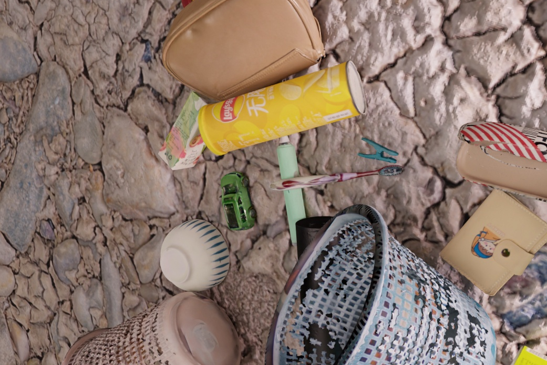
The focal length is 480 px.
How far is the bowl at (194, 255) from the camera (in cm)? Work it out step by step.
Edges: (194, 219), (194, 291)
True size across the view: about 11.6 cm
Apparent size = 291 - 219 = 72 px
Distance = focal length * true size / apparent size = 480 * 11.6 / 72 = 77.3 cm
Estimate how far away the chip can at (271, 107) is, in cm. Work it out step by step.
Edges: (200, 135), (362, 85)
True size across the view: about 22.1 cm
Apparent size = sqrt((362 - 200)^2 + (135 - 85)^2) = 170 px
Distance = focal length * true size / apparent size = 480 * 22.1 / 170 = 62.4 cm
